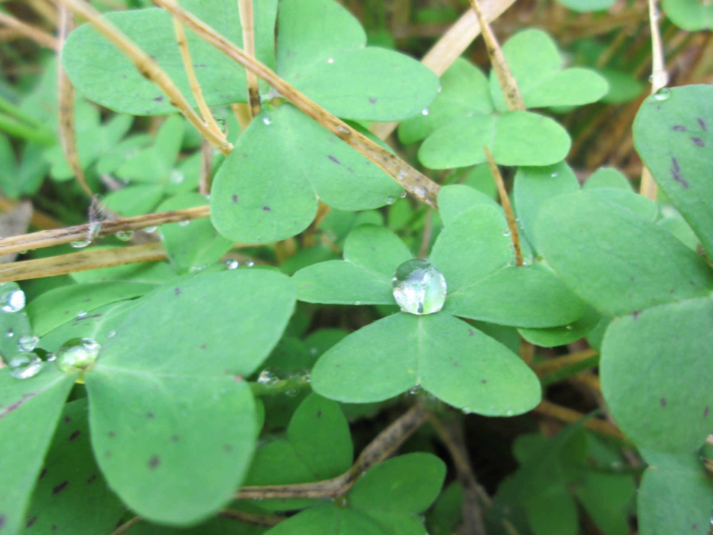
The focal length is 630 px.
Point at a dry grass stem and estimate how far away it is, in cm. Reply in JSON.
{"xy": [68, 105], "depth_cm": 8.2}
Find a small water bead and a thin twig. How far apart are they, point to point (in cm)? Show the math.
Small water bead: at (419, 287), depth ≈ 5.8 cm
Thin twig: at (355, 472), depth ≈ 6.4 cm
Difference in the image plane ≈ 2.0 cm
Depth difference = 6.4 - 5.8 = 0.6 cm
Total distance = sqrt(difference in the image plane^2 + depth difference^2) = sqrt(2.0^2 + 0.6^2) = 2.1 cm
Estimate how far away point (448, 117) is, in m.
0.077
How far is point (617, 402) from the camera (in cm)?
4.8
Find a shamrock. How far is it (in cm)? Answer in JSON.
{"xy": [434, 312], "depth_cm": 5.8}
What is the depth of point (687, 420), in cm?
4.9
